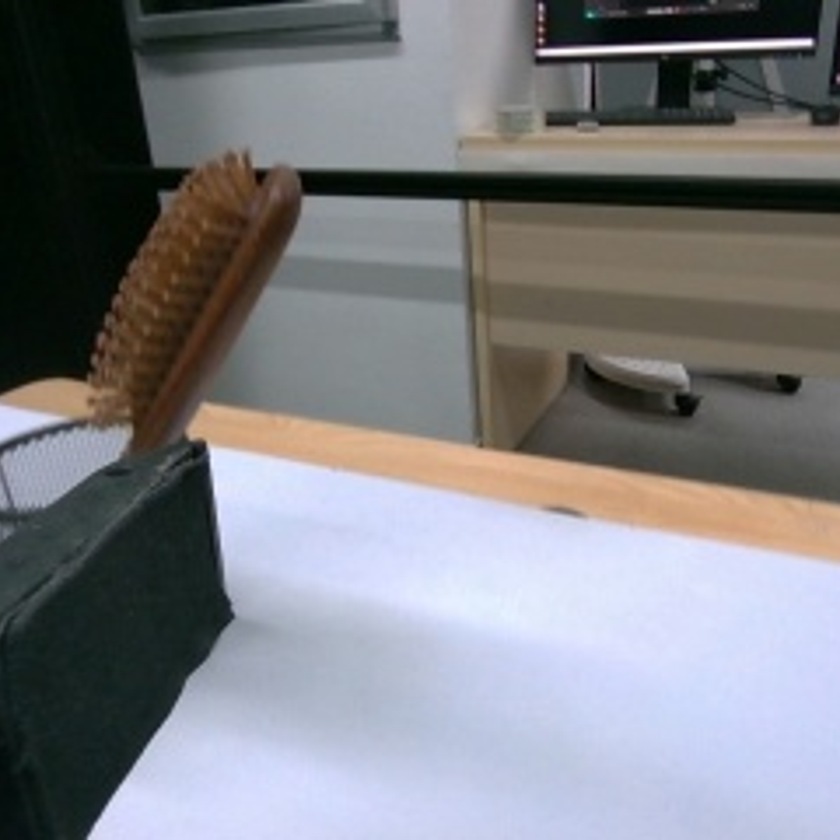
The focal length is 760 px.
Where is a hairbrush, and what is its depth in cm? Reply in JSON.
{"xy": [204, 260], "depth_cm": 26.7}
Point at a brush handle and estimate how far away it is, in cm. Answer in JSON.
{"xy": [257, 253], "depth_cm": 26.5}
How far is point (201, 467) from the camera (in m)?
0.090
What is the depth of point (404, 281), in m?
1.584
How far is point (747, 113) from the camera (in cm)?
171.0
